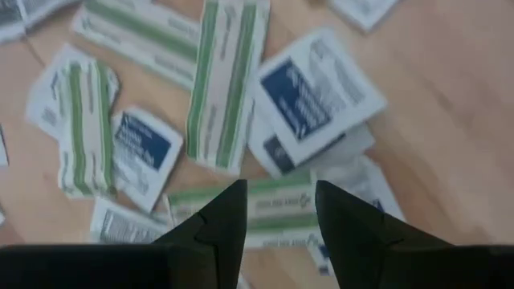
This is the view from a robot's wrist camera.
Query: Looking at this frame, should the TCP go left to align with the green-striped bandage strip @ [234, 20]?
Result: Yes
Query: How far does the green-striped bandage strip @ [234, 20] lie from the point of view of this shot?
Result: 5.2 in
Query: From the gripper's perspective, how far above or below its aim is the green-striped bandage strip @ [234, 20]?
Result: Up by 2.7 in
